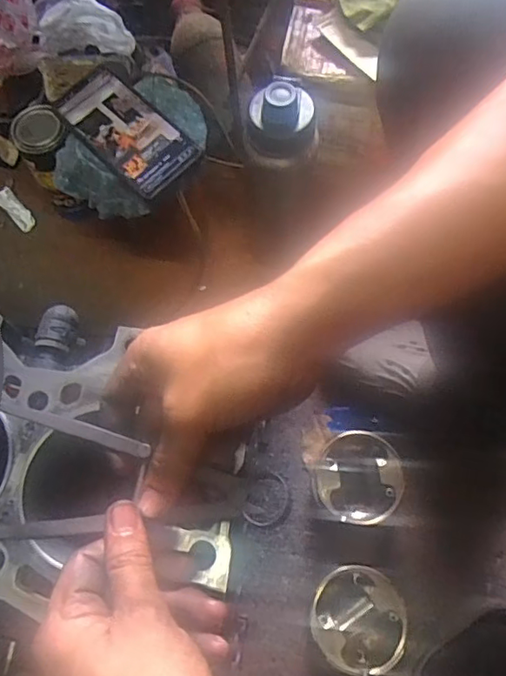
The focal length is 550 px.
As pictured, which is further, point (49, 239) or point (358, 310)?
point (49, 239)

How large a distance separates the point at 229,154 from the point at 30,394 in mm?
507

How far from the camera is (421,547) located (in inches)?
24.02

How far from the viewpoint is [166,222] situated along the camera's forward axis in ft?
2.446

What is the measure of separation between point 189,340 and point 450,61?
0.268 metres

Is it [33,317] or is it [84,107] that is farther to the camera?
[33,317]

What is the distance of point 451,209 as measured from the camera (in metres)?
0.262

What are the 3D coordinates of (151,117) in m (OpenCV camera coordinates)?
(-0.103, -0.225, 0.559)

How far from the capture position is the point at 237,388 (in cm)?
25.9

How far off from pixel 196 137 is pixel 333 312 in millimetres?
376

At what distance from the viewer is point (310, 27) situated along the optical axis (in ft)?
2.199

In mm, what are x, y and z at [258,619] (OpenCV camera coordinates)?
(6, 298, 590)

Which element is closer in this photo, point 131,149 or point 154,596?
point 154,596

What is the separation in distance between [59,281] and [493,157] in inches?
24.49

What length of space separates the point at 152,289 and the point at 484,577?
1.710 feet

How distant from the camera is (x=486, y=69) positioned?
372 mm

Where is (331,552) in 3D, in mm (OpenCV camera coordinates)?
(87, 235, 611)

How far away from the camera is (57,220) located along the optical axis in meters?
0.781

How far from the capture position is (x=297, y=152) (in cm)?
53.3

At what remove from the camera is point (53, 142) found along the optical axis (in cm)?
65.0

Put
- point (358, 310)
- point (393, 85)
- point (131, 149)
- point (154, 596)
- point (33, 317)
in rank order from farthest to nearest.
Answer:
point (33, 317) > point (131, 149) > point (393, 85) > point (358, 310) > point (154, 596)

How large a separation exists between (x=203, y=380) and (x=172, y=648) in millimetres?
112

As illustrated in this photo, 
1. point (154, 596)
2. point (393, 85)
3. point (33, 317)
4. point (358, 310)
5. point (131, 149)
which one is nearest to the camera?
point (154, 596)
